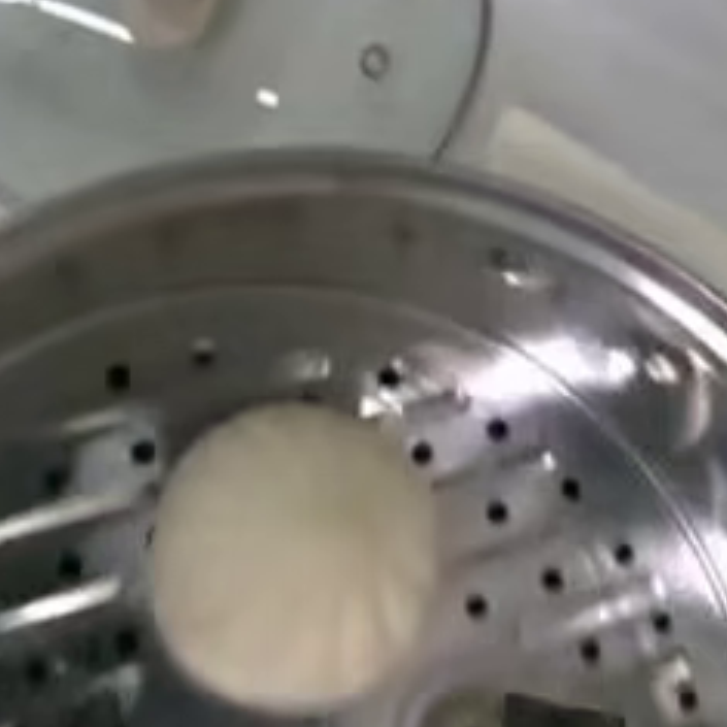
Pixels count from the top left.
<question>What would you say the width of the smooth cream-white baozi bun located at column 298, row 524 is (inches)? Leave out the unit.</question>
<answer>2.8</answer>
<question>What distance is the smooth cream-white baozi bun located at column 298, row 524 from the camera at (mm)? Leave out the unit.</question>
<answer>242</answer>
